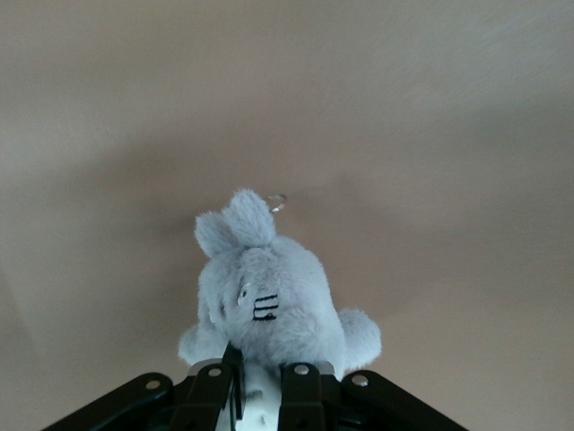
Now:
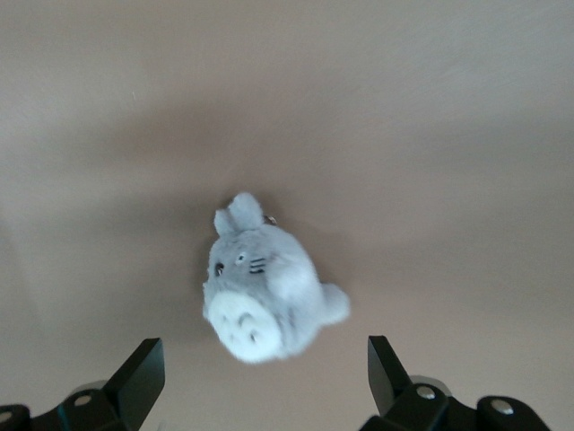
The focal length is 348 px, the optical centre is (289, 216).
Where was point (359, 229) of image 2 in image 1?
[332, 249]
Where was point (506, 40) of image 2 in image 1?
[464, 60]
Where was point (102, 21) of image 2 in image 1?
[73, 61]
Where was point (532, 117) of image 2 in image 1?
[496, 133]
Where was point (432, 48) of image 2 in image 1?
[392, 70]
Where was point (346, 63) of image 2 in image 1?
[308, 89]
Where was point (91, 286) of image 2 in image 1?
[79, 313]
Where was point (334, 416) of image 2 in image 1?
out of view
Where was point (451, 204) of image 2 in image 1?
[421, 221]
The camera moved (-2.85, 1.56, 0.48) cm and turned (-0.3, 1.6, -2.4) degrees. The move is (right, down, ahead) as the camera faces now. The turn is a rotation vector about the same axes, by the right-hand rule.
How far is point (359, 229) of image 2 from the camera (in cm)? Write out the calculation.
Match in image 1: (332, 249)
Lens distortion: small
Without the rotation = (332, 249) rotated by (0.3, -1.6, 2.4) degrees = (321, 249)
Shift in x = 321 - 359 = -38 px
Pixels from centre = 321 - 289 = 32 px
Depth = (focal length × move right - pixels from centre × move ahead) / shift = (348 × (-2.85) - 32 × 0.48) / (-38) = (-991.8 - 15.36) / (-38) = -1007.16 / (-38) = 26.5 cm
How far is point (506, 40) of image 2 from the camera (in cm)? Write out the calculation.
Match in image 1: (464, 60)
Lens distortion: small
Without the rotation = (464, 60) rotated by (0.3, -1.6, 2.4) degrees = (459, 67)
Shift in x = 459 - 506 = -47 px
Pixels from centre = 459 - 289 = 170 px
Depth = (focal length × move right - pixels from centre × move ahead) / shift = (348 × (-2.85) - 170 × 0.48) / (-47) = (-991.8 - 81.6) / (-47) = -1073.4 / (-47) = 22.8 cm
